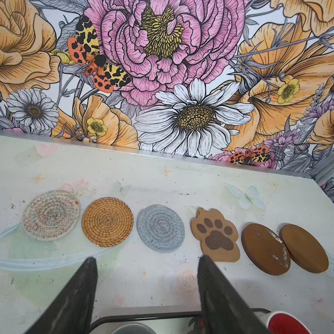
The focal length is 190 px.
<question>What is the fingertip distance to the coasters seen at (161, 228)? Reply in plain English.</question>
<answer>The Euclidean distance from the gripper fingertips to the coasters seen at (161, 228) is 334mm.</answer>
